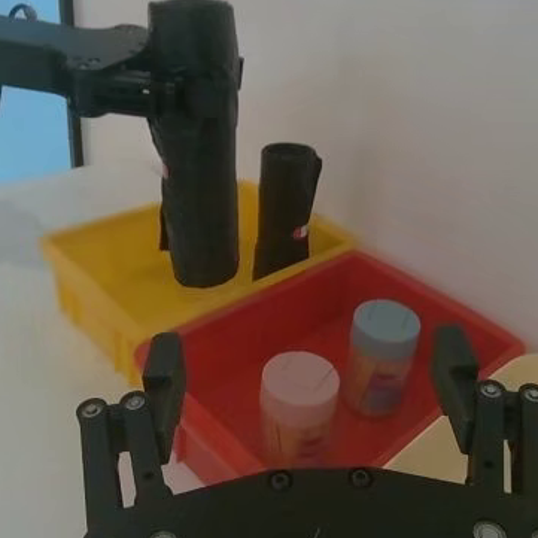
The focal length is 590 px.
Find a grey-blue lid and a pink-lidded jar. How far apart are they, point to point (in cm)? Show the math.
Grey-blue lid: pixel (386, 327), depth: about 42.5 cm
Pink-lidded jar: pixel (300, 382), depth: about 36.7 cm
Gap in the image plane: about 6.9 cm
Depth gap = 42.5 - 36.7 = 5.8 cm
Straight-line distance = sqrt(gap in the image plane^2 + depth gap^2) = sqrt(6.9^2 + 5.8^2) = 9.0 cm
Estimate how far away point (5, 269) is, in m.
0.58
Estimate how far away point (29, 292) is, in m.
0.55
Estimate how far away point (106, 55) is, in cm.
30.7
